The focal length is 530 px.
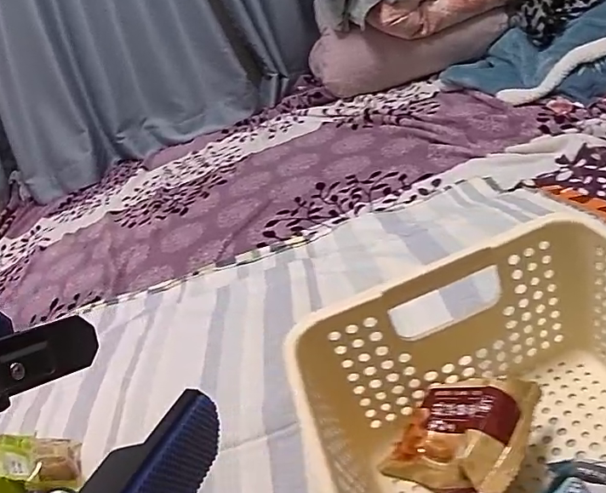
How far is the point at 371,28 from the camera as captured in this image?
4.232ft

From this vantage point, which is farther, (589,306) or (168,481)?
(589,306)

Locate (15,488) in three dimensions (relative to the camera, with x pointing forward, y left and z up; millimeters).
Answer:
(379, 267, -206)

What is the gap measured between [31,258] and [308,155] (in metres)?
0.739

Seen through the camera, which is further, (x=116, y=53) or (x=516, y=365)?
(x=116, y=53)

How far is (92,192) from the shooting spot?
57.90 inches

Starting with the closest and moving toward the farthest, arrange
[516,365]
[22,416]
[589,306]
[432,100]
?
[589,306]
[516,365]
[22,416]
[432,100]

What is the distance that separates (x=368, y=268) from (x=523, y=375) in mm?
240

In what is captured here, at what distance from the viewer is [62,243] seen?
1201 mm

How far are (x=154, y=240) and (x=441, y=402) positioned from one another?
32.59 inches

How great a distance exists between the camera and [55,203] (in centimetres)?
152.1

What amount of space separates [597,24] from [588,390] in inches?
39.81

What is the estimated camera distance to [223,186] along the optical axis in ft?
3.757

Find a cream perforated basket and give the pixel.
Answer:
(339, 450)

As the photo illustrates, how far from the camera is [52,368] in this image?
0.158 metres

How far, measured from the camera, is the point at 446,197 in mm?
763

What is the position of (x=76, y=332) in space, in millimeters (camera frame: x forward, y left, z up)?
(171, 81, -29)

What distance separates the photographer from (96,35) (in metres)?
1.439
